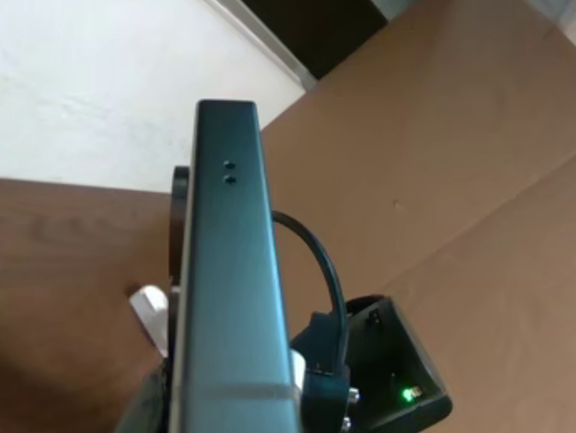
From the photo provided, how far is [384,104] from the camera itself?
110.4 cm

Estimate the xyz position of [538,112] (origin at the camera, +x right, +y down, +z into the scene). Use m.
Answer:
(0.444, -0.186, 1.021)

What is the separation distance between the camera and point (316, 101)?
1144 mm

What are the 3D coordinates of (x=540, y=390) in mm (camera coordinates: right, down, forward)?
(448, 312, 1033)

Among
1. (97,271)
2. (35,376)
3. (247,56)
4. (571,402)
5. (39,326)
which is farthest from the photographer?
(571,402)

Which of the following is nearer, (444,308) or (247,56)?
(247,56)

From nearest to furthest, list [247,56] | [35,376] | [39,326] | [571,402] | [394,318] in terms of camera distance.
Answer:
1. [394,318]
2. [35,376]
3. [39,326]
4. [247,56]
5. [571,402]

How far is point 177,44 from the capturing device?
2.291ft

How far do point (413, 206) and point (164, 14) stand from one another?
2.105ft

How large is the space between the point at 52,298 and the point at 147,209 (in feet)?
1.334

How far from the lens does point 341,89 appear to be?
112.9cm

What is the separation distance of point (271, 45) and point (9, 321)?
60.2cm

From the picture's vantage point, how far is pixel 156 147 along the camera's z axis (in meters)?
0.927

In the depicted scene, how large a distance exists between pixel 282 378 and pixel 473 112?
106.3 cm

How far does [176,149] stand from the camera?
98.6 cm

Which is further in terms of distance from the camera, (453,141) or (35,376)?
(453,141)

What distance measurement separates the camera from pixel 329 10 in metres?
1.028

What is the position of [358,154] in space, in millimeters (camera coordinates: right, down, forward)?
(137, -125, 1120)

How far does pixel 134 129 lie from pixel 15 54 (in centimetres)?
30.0

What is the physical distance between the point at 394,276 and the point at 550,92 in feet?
1.421

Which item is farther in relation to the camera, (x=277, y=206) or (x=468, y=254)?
(x=277, y=206)

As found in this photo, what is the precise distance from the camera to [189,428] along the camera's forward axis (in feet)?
0.211

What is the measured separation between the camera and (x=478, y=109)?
3.453 ft
